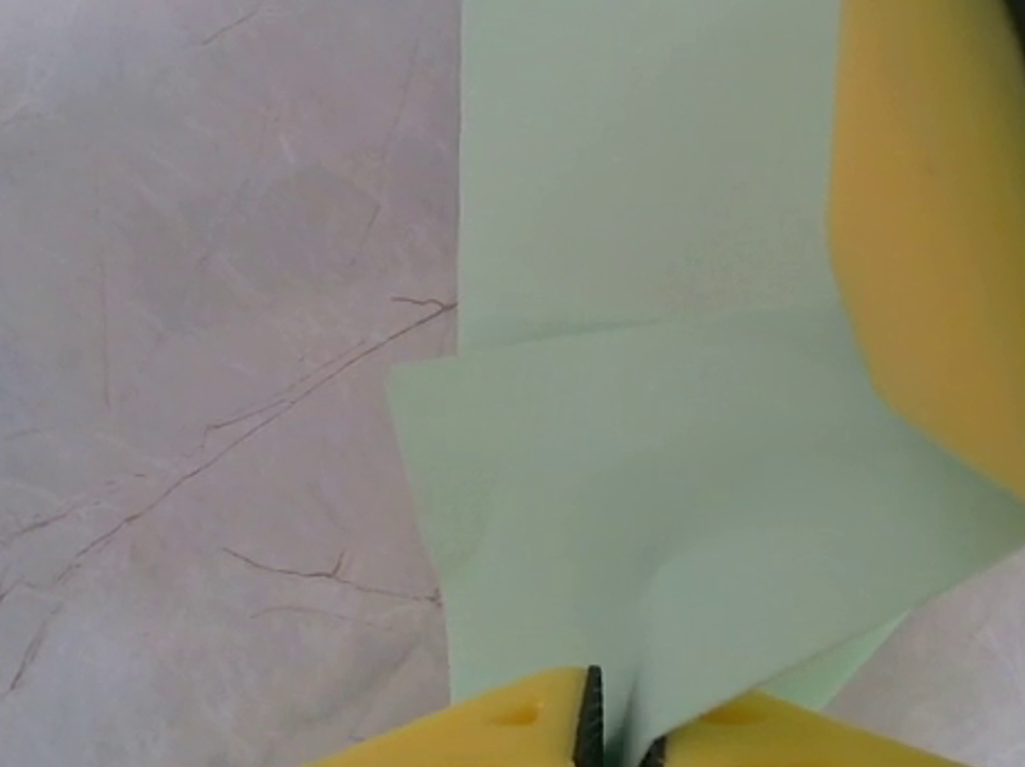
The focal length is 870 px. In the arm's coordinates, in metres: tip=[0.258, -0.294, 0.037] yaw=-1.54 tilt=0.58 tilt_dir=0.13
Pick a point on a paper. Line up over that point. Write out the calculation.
Paper: at (680, 504)
Spot straight below the gripper: (627, 673)
Error right in the picture ≈ 0.007 m
Error up in the picture ≈ 0.023 m
Picture right, in the arm's axes = (cos(yaw), sin(yaw)) = (cos(-1.54), sin(-1.54)) = (0.031, -1.000)
Picture up, in the arm's axes = (-sin(yaw), cos(yaw)) = (1.000, 0.031)
Move = error right · picture right + error up · picture up = 0.007 · (0.031, -1.000) + 0.023 · (1.000, 0.031) = (0.023, -0.006) m
Target = tip + move = (0.258, -0.294) + (0.023, -0.006) = (0.281, -0.300) m
Length of the move = √(0.023² + (-0.006)²) = 0.024 m
Lined up before the move (within 0.02 m)? 0.024 ≥ 0.02, so no
